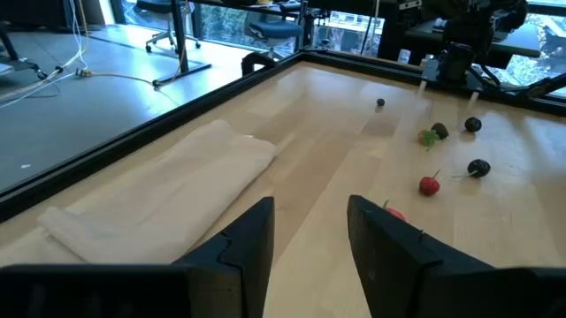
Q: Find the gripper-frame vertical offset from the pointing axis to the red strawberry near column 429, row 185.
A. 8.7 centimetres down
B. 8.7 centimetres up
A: A
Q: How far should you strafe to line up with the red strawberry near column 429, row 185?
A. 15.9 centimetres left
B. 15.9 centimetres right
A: B
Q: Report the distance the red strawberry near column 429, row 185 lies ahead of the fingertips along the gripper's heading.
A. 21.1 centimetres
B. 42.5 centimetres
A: A
